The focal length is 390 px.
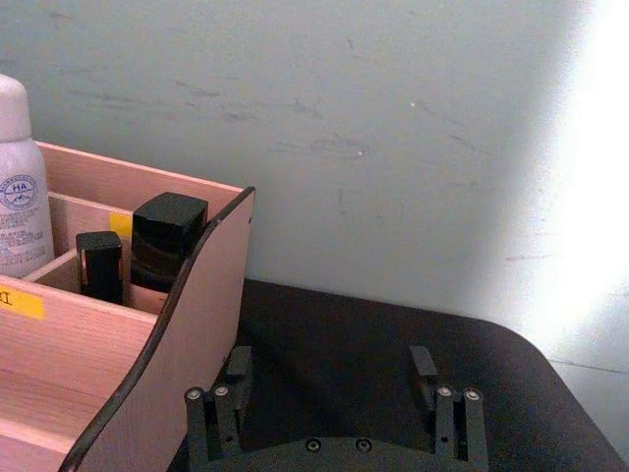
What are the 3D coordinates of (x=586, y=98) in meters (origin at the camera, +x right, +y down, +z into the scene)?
(0.240, -0.120, 0.335)

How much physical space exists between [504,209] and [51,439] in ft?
1.27

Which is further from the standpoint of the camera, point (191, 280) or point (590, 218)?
point (590, 218)

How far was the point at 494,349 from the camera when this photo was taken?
38.8 centimetres

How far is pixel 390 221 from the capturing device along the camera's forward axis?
392 millimetres

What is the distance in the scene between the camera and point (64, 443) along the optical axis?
13.5 cm

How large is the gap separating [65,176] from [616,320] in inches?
22.12

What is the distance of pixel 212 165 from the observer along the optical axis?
376 mm

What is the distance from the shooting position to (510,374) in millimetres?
361

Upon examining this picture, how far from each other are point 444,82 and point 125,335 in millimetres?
312

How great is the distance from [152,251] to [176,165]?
21.0cm

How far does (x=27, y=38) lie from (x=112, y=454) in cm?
36.1

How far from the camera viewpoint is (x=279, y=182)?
1.245 feet

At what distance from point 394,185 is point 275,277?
16.1 cm

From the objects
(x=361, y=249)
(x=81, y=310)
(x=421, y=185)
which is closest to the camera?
(x=81, y=310)

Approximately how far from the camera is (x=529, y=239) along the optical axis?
39.3cm

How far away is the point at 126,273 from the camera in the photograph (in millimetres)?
217

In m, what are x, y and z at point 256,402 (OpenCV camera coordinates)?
(-0.040, 0.119, 0.275)

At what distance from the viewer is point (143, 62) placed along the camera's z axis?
0.34 m

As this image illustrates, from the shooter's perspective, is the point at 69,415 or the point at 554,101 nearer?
the point at 69,415

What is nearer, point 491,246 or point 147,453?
point 147,453

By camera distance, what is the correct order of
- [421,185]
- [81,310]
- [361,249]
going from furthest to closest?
[361,249] → [421,185] → [81,310]

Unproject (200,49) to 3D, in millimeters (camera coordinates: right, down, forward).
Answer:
(-97, -161, 332)
